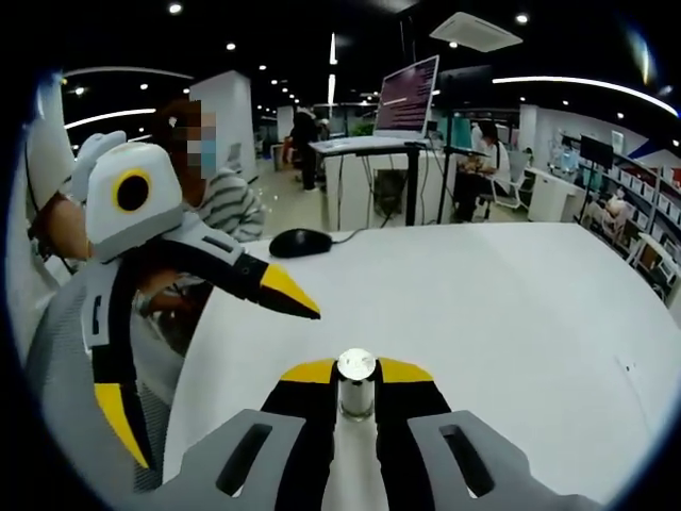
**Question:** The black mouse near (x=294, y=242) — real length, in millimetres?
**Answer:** approximately 109 millimetres

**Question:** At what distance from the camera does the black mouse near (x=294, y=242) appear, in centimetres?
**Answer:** approximately 36.9 centimetres

